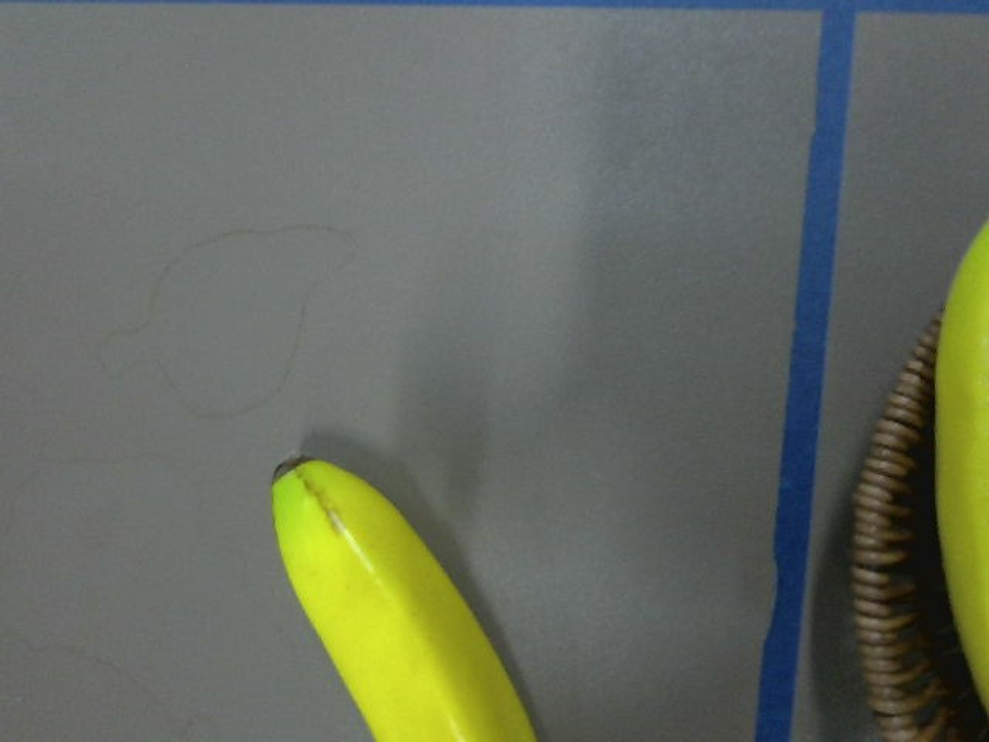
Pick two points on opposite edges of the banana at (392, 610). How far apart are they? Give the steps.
Actual size ≈ 4.0 cm
Edge pixels: (326, 647), (449, 579)
Size in the image = √((449 − 326)² + (647 − 579)²) = 141 px
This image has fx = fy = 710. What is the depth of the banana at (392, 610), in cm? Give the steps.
Distance from the camera = focal length × actual size / size in the image = 710 × 4.0 / 141 = 20.1 cm
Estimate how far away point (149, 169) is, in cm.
27.1
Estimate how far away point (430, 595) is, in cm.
21.0
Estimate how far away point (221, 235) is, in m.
0.263
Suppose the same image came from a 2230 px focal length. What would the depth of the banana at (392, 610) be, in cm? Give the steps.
Distance from the camera = focal length × actual size / size in the image = 2230 × 4.0 / 141 = 63.3 cm
